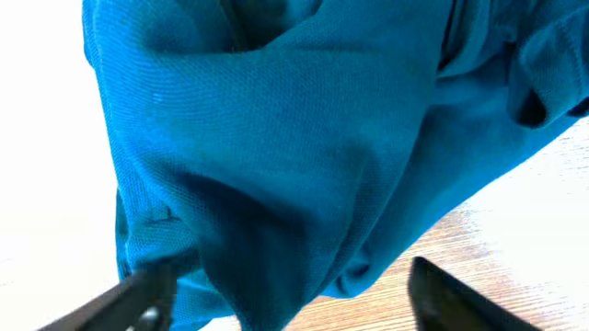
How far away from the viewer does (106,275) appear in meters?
0.20

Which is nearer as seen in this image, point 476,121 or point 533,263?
point 476,121

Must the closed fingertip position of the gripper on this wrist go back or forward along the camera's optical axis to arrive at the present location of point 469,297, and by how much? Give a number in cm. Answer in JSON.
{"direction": "back", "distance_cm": 2.8}

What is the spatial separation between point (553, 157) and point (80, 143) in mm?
300

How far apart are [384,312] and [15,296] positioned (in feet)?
0.87

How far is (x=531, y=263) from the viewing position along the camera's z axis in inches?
9.20

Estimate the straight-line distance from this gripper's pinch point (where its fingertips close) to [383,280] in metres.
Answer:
0.16

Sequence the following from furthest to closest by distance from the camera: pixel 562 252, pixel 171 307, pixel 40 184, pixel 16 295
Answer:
pixel 562 252 → pixel 16 295 → pixel 40 184 → pixel 171 307

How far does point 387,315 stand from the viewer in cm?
23.9

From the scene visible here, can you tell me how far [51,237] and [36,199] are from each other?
0.088 feet

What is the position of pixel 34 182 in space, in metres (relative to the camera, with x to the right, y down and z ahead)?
(-0.153, 0.010, 0.174)

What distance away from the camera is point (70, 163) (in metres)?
0.17

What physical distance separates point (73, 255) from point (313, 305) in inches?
6.68

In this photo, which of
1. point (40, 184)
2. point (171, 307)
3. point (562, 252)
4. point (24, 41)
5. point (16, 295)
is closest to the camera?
point (171, 307)

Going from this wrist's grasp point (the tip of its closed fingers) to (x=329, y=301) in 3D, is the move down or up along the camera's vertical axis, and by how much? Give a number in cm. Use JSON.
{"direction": "down", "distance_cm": 6.9}

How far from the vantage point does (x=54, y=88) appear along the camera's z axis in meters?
0.16

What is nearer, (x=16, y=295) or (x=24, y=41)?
(x=24, y=41)

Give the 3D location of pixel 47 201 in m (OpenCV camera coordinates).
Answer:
(-0.149, 0.022, 0.178)

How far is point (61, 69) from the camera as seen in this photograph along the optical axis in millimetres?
154

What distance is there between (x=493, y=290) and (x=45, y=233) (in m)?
0.33

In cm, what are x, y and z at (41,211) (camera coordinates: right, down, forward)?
(-15.4, 2.8, 18.0)

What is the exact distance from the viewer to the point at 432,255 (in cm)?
22.1

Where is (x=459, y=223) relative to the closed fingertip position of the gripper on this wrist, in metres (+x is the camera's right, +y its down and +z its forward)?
(0.120, 0.008, 0.118)

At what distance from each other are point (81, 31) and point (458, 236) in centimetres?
26.6

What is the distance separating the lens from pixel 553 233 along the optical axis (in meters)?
0.23

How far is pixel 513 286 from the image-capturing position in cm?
24.1
